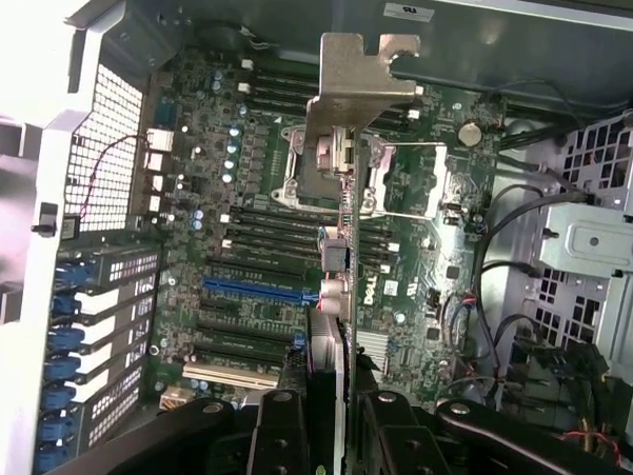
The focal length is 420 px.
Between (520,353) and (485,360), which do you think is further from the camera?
(485,360)

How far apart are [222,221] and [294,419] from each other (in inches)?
11.11

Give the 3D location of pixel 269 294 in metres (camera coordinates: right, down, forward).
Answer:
(-0.043, 0.051, 0.375)

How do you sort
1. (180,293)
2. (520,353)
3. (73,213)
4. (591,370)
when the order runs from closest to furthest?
(73,213), (591,370), (520,353), (180,293)

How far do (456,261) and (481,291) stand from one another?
0.04 meters

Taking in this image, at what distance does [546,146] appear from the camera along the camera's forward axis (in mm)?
387

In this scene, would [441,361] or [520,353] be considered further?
[441,361]

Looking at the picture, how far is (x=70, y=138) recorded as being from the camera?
223 millimetres

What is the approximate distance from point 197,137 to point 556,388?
35.5 cm

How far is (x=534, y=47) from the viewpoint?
26.8 cm

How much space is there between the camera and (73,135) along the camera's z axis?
22.8cm

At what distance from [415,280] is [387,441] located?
29.9 cm

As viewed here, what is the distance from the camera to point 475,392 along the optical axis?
37.6 centimetres

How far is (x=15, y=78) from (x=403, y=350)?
0.45m

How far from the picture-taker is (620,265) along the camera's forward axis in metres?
0.29

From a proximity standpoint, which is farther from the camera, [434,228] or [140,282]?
[434,228]

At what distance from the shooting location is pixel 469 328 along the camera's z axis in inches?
15.01

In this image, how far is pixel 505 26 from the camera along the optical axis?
24.5 cm

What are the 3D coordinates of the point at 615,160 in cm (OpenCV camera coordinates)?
(22.4, -5.8, 31.2)

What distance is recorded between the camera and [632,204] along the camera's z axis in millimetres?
293

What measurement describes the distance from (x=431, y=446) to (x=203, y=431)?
49mm

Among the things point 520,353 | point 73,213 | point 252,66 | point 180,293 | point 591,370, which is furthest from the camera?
point 180,293

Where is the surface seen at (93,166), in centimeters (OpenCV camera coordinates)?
(-14.6, -4.6, 26.6)
